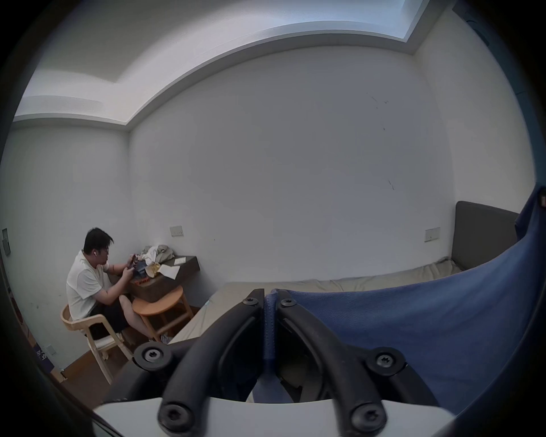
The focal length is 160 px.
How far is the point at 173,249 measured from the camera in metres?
1.430

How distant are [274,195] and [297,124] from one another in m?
0.508

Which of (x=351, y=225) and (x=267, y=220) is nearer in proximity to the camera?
(x=351, y=225)

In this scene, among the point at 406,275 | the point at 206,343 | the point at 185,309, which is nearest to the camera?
the point at 206,343

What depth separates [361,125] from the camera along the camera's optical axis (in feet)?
2.811

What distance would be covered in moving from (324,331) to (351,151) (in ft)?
3.599

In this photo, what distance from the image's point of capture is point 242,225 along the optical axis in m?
1.185

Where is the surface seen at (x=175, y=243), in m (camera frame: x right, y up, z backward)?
(-0.976, -0.245, -1.411)

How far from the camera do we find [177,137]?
3.872ft

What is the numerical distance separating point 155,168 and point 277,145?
125.9cm

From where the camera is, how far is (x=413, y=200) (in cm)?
85.4

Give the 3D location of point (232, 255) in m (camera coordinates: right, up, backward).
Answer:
(-0.332, -0.296, -1.262)

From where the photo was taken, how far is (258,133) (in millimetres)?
1025

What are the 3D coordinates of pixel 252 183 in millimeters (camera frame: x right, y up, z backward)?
(-145, 251, -1105)

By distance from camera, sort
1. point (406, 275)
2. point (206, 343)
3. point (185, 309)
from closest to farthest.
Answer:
point (206, 343) → point (406, 275) → point (185, 309)

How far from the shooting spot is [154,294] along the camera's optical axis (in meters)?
0.870

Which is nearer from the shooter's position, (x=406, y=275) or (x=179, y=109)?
(x=406, y=275)

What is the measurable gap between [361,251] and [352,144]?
2.400 ft

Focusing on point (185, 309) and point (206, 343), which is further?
point (185, 309)

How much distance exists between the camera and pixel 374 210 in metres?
0.946

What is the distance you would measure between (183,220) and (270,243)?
82.6 centimetres

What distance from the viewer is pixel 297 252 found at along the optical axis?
112.4cm

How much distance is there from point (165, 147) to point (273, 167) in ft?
3.606
